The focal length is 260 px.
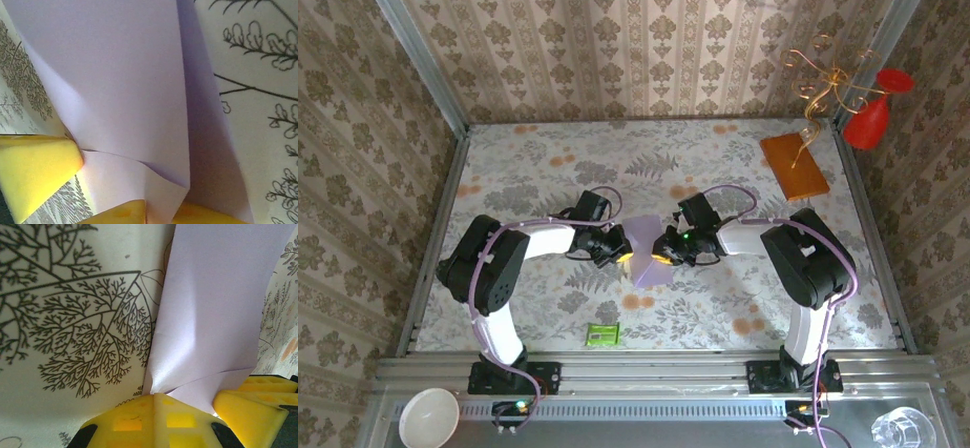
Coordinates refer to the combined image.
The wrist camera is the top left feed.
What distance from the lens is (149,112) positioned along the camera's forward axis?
0.271 feet

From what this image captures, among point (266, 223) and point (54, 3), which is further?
point (54, 3)

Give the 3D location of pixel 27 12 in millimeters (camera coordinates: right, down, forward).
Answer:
(-54, -44, 116)

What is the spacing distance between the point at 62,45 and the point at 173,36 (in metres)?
0.058

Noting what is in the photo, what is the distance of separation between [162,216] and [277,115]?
5.3 cm

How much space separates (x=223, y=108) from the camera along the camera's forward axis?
6.3cm

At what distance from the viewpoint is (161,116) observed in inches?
3.12

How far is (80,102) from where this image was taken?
113 millimetres

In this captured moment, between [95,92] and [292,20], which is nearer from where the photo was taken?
[292,20]

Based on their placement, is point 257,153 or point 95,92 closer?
point 257,153

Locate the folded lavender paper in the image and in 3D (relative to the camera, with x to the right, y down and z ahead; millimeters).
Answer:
(98,53), at (-17, -20, 89)

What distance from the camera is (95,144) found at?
11.8 cm

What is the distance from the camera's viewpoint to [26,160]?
11.4 centimetres

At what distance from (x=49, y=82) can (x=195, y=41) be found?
0.291 feet

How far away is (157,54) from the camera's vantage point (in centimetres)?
7.1

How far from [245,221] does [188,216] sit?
0.052 feet

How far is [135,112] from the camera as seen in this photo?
0.087m

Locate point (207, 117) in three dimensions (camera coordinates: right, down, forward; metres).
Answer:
(0.015, 0.001, 0.067)
